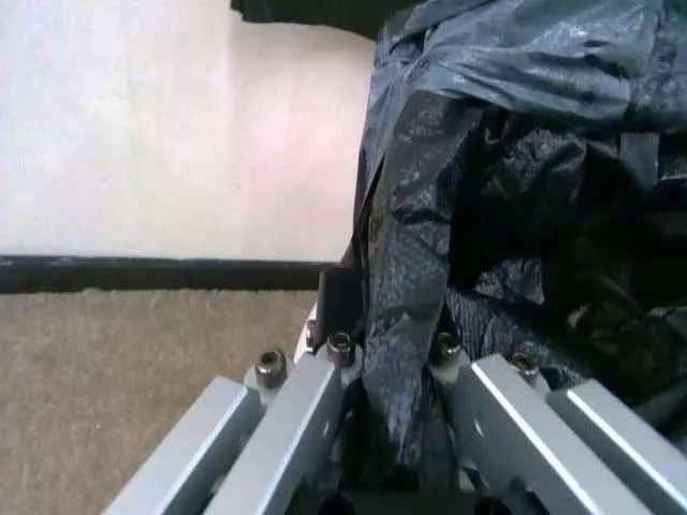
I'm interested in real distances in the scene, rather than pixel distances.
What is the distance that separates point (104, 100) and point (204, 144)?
10.2 centimetres

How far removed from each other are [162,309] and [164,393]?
0.10 meters

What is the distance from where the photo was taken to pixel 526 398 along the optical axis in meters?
0.07

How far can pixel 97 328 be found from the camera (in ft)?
1.55

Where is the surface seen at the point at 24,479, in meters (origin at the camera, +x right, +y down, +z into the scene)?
(-0.344, 0.176, 0.372)

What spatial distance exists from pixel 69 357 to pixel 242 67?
1.176 ft

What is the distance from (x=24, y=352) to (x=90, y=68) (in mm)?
290

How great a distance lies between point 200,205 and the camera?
0.47 m

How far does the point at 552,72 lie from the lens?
4.15 inches

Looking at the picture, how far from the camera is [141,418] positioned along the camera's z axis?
1.446 ft

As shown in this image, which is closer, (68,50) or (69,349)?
(68,50)

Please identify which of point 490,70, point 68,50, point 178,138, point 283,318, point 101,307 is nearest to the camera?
point 490,70

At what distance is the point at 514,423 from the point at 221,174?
43.6 centimetres

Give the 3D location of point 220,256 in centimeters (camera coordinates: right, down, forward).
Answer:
(-18.8, -0.5, 53.8)

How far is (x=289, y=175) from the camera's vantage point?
0.47 metres

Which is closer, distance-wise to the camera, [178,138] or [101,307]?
[178,138]

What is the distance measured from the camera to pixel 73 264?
46.1 cm

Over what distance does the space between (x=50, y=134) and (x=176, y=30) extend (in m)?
0.16

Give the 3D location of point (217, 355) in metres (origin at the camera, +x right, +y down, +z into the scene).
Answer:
(-0.186, 0.105, 0.516)

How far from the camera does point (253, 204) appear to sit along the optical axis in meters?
0.49

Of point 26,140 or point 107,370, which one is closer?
point 26,140

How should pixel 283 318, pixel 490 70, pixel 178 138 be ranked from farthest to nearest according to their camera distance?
1. pixel 283 318
2. pixel 178 138
3. pixel 490 70

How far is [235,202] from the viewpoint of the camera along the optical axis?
480mm
